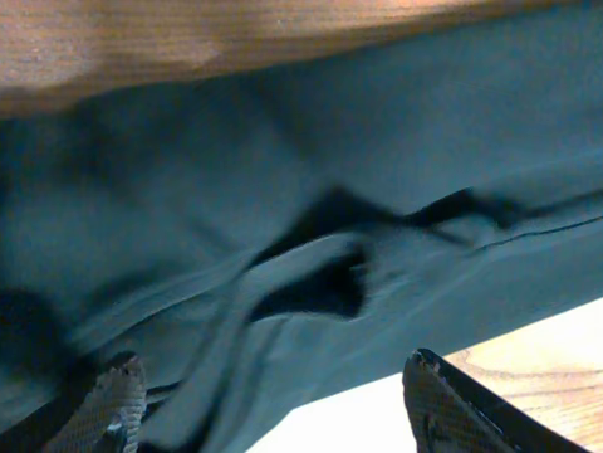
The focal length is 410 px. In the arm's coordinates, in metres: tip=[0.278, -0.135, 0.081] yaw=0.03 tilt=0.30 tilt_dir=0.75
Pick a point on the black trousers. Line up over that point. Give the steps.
Black trousers: pixel (285, 239)
Spot straight below the gripper: (229, 257)
Gap right in the image ≈ 0.024 m
Gap up in the image ≈ 0.006 m
Image right, in the arm's axes = (cos(yaw), sin(yaw)) = (cos(0.03), sin(0.03)) = (1.000, 0.030)
Image up, in the arm's axes = (-sin(yaw), cos(yaw)) = (-0.030, 1.000)
Move = gap right × image right + gap up × image up = 0.024 × (1.000, 0.030) + 0.006 × (-0.030, 1.000) = (0.024, 0.007) m
New position = tip + move = (0.278, -0.135) + (0.024, 0.007) = (0.302, -0.128) m
Distance to move = √(0.024² + 0.007²) = 0.025 m
Lined up before moving (within 0.02 m)? 0.025 ≥ 0.02, so no
